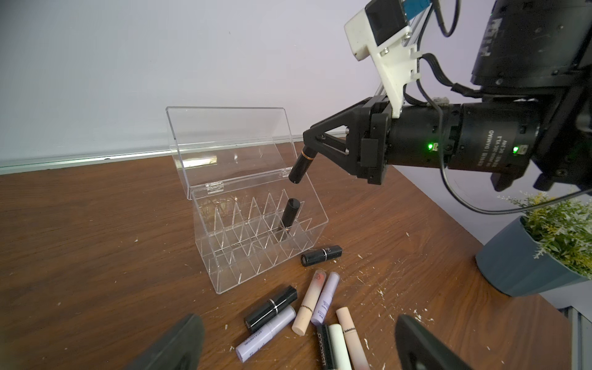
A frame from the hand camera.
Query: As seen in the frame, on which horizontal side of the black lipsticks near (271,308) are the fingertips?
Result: Right
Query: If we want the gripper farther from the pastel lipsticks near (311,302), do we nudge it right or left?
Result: Left
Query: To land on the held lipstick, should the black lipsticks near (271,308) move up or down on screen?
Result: Up
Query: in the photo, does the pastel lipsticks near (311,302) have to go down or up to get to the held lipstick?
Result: Up
